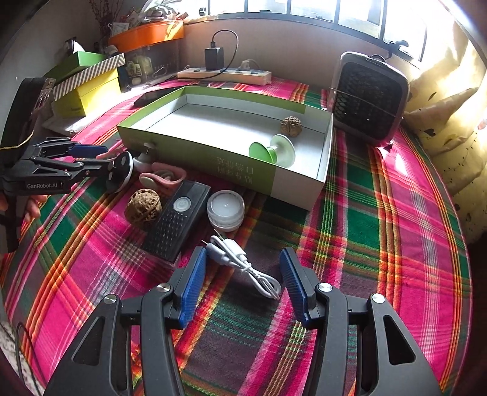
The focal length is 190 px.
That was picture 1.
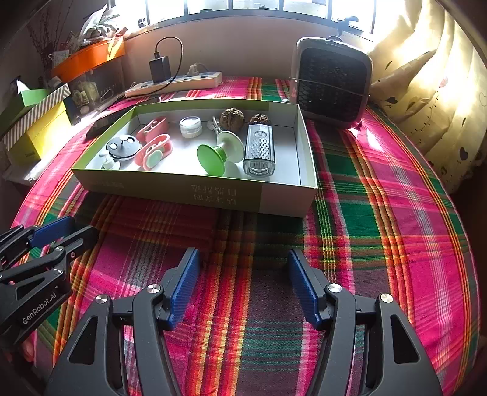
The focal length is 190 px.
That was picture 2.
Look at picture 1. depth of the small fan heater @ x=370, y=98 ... 18.2 centimeters
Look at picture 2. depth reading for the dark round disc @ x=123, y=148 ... 18.4 centimeters
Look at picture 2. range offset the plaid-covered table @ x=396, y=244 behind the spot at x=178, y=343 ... 3.7 centimeters
